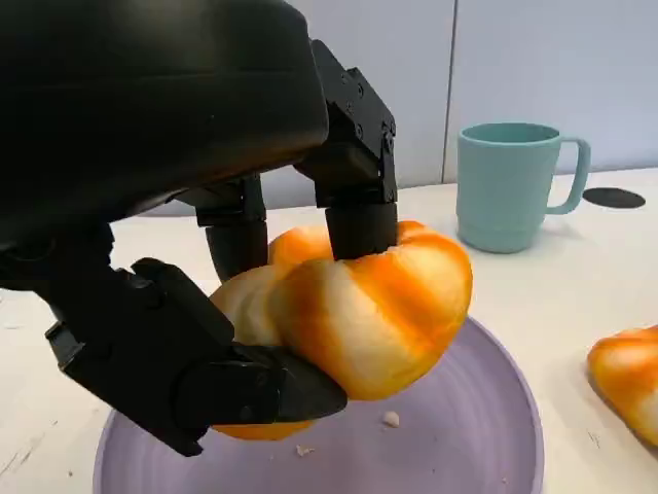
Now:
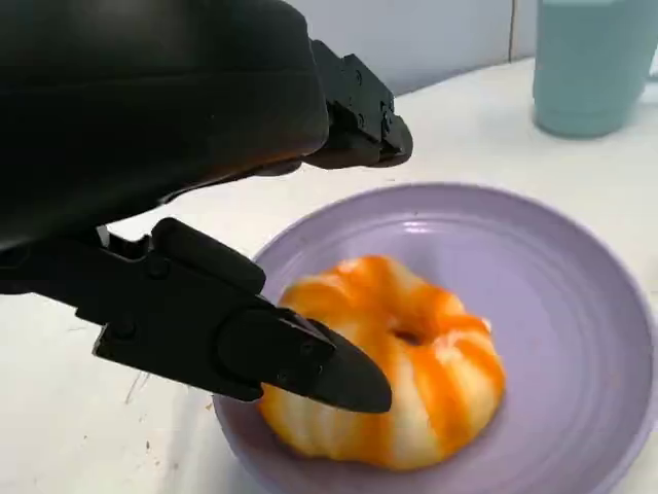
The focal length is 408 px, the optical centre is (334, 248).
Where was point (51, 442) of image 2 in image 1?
out of view
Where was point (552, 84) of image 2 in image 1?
[471, 205]
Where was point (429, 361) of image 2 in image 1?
moved
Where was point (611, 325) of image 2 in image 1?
[508, 419]
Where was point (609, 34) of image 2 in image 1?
[512, 171]
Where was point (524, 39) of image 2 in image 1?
[452, 168]
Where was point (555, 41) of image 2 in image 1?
[472, 171]
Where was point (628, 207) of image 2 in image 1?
[531, 315]
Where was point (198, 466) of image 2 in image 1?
out of view
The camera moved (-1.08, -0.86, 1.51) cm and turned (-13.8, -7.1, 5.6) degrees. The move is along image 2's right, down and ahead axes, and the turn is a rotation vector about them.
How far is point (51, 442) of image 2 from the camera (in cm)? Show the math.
Match in image 1: out of view, so can't triangulate
Depth by eye ≈ 21.7 cm
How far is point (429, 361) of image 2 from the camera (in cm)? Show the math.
Match in image 1: it moved, so can't triangulate
Depth by eye ≈ 16.3 cm
